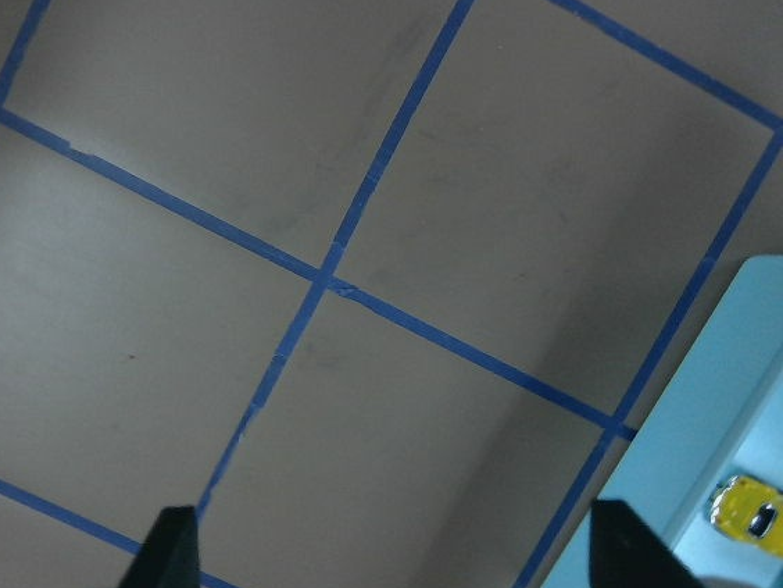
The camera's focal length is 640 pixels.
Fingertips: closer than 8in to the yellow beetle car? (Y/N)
N
